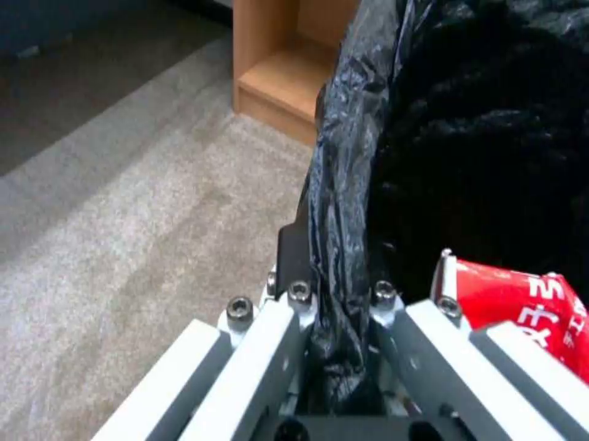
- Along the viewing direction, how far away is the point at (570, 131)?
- 16.7 cm
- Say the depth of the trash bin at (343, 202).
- 9.7 cm
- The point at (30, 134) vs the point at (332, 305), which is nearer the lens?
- the point at (332, 305)
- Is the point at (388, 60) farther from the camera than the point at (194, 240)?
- no
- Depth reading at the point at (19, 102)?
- 62.6 cm
